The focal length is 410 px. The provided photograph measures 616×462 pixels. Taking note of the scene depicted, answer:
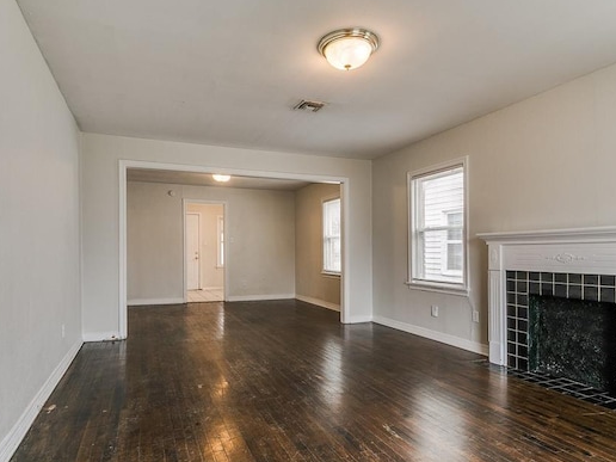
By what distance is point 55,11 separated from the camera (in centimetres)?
248

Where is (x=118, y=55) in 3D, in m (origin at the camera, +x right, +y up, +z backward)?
(-1.37, 1.27, -3.01)

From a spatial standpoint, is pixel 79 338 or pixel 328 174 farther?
pixel 328 174

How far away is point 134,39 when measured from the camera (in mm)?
2789

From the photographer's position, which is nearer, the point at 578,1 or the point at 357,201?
the point at 578,1

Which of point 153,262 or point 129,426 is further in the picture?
point 153,262

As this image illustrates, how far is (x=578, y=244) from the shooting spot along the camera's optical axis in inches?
129

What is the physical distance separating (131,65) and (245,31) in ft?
3.44

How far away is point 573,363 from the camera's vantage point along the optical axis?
336cm

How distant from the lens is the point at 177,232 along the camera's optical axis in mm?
8434

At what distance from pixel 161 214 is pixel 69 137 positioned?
14.0ft

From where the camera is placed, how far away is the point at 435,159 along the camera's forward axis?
5010 millimetres

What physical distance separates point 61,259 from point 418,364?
3437mm

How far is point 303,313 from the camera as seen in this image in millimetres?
7125

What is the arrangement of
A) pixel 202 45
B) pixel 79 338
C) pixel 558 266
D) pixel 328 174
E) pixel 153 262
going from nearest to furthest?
pixel 202 45 < pixel 558 266 < pixel 79 338 < pixel 328 174 < pixel 153 262

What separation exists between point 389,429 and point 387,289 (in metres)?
3.53

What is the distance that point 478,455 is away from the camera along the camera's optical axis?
215cm

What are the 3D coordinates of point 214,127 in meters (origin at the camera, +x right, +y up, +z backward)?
(-1.07, 1.18, -4.69)

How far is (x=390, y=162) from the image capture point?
19.3 ft

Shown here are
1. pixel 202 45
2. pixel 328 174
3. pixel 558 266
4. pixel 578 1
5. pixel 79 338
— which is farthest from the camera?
pixel 328 174

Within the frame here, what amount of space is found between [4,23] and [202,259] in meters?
9.12

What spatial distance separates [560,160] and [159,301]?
24.0 ft

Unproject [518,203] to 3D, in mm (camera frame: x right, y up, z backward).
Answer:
(2015, 257, -3919)
